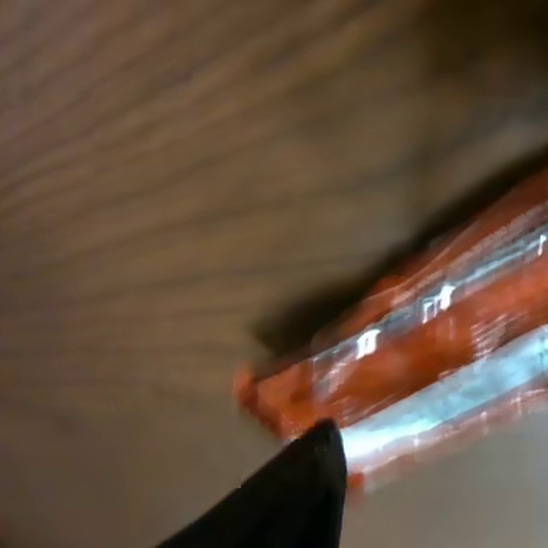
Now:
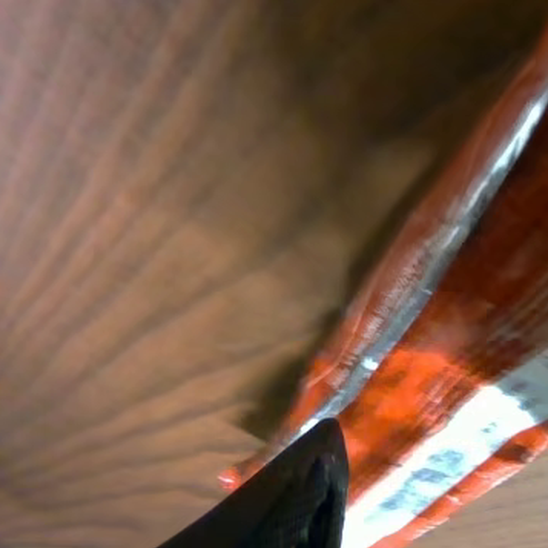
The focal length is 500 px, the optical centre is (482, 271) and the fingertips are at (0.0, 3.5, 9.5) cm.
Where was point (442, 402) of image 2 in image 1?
[499, 331]
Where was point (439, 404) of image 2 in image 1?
[496, 331]
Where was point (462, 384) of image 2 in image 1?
[526, 318]
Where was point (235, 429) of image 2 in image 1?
[246, 334]
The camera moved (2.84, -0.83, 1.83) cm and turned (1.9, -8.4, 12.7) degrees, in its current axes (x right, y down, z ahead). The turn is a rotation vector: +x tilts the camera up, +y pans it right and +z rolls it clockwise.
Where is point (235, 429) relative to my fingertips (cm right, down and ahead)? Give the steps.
Same point in image 1: (246, 334)
Lens distortion: small
Without the rotation = (246, 334) rotated by (-1.9, 8.4, -12.7) degrees = (349, 387)
Disparity in x = 349 - 235 = 114 px
Pixels from centre = 349 - 482 = -133 px
Depth = (focal length * move right - pixels from centre * move ahead) / disparity = (500 * 2.84 - (-133) * 1.83) / 114 = (1420 - (-243.39)) / 114 = 1663.39 / 114 = 14.6 cm
Right of the camera = (x - centre x) * depth / focal length = (235 - 482) * 14.6 / 500 = -7.2 cm
Down from the camera = (y - centre y) * depth / focal length = (429 - 271) * 14.6 / 500 = 4.6 cm
From the fingertips = (right, down, depth) - fingertips = (-7.2, 4.6, 14.6) - (0.0, 3.5, 9.5) = (-7.2, 1.1, 5.1) cm
Between the fingers? no
